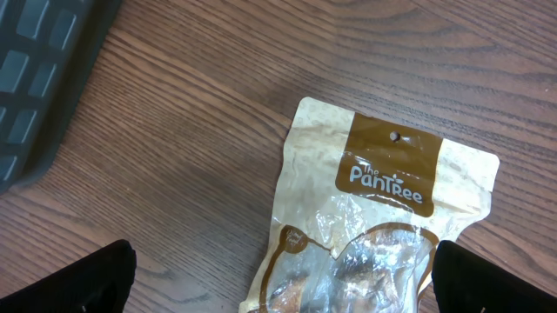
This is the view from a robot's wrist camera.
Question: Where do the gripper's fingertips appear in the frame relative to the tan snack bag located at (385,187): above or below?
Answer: Below.

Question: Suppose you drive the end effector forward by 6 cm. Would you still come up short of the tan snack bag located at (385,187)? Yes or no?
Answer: Yes.

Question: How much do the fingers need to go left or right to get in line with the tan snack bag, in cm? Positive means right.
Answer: 7.5

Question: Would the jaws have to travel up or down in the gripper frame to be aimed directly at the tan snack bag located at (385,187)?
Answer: down

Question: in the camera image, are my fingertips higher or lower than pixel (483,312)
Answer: Higher.

